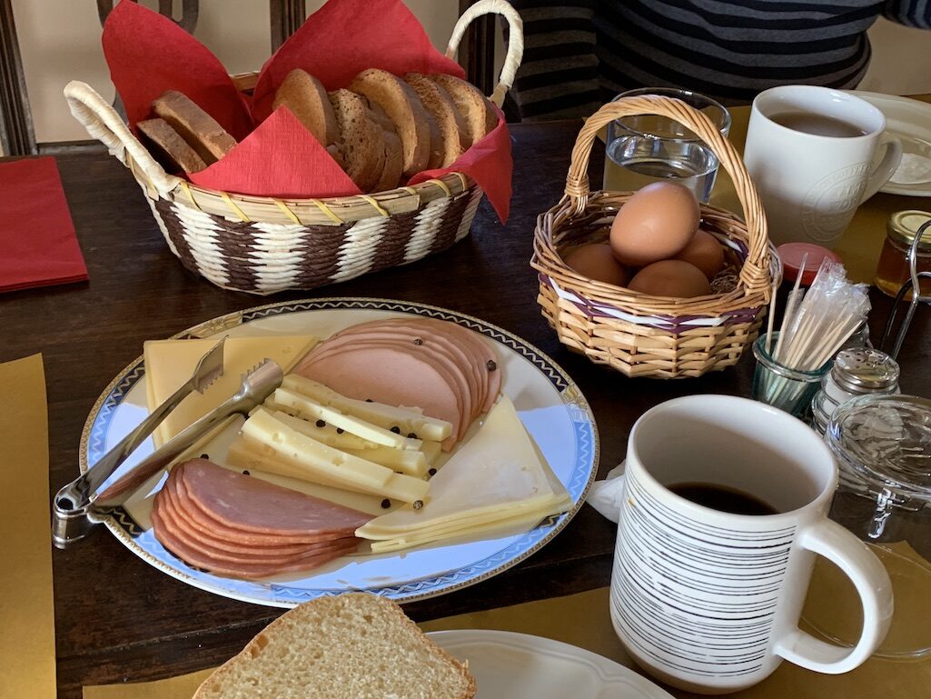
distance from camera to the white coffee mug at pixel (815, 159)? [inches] About 37.6 inches.
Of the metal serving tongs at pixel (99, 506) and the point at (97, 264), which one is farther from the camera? The point at (97, 264).
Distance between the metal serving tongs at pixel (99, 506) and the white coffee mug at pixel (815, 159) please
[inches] About 20.6 inches.
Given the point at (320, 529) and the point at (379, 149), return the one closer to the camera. The point at (320, 529).
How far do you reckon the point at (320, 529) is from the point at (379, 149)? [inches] About 12.4 inches.
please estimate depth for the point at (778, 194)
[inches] About 38.7 inches.
